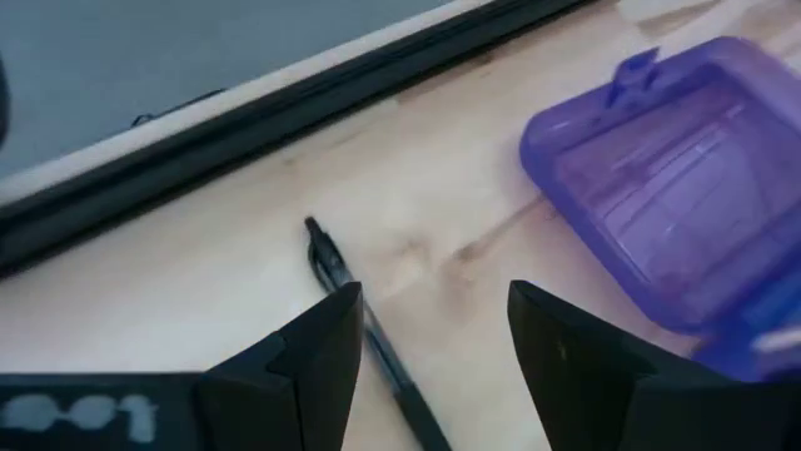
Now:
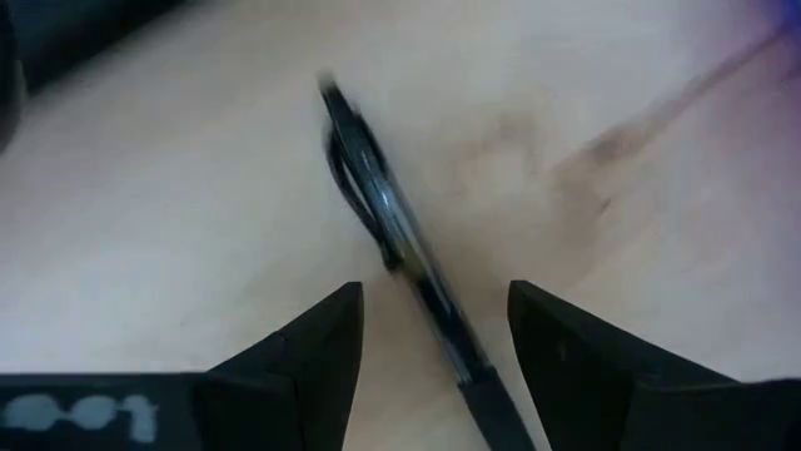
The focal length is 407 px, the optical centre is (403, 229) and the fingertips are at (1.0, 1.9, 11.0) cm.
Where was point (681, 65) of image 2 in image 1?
[498, 210]
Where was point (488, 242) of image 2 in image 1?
[405, 308]
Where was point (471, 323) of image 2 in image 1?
[398, 356]
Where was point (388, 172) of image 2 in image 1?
[345, 267]
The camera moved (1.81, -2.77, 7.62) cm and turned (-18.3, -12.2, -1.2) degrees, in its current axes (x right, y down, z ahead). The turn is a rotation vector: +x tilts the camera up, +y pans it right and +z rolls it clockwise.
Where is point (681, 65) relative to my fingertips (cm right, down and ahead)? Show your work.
Match in image 1: (498, 210)
Lens distortion: small
Corrected for the turn = (498, 210) rotated by (18.3, 12.2, 1.2) degrees = (609, 68)
Disparity in x = 609 − 681 = -72 px
Pixels from centre = 609 − 403 = 206 px
Depth = (focal length × move right − pixels from centre × move ahead) / disparity = (407 × 1.81 − 206 × 7.62) / (-72) = (736.67 − 1569.72) / (-72) = -833.05 / (-72) = 11.6 cm
Right of the camera ≈ 8.1 cm
Down from the camera ≈ -4.7 cm
Offset = (right, down, depth) − fingertips = (8.1, -4.7, 11.6) − (1.0, 1.9, 11.0) = (7.1, -6.6, 0.6) cm
Between the fingers? no
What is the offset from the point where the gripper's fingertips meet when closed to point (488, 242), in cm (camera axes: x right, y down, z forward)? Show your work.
Match in image 1: (405, 308)
Lens distortion: small
Corrected for the turn = (405, 308) rotated by (18.3, 12.2, 1.2) degrees = (493, 178)
Disparity in y = 178 − 242 = -64 px
Pixels from centre = 178 − 229 = -51 px
Depth = (focal length × move down − pixels from centre × move ahead) / disparity = (407 × (-2.77) − (-51) × 7.62) / (-64) = (-1127.39 − (-388.62)) / (-64) = -738.77 / (-64) = 11.5 cm
Right of the camera = (x − centre x) × depth / focal length = (488 − 403) × 11.5 / 407 = 2.4 cm
Down from the camera = (y − centre y) × depth / focal length = (242 − 229) × 11.5 / 407 = 0.4 cm
Offset = (right, down, depth) − fingertips = (2.4, 0.4, 11.5) − (1.0, 1.9, 11.0) = (1.4, -1.5, 0.5) cm
Between the fingers? maybe
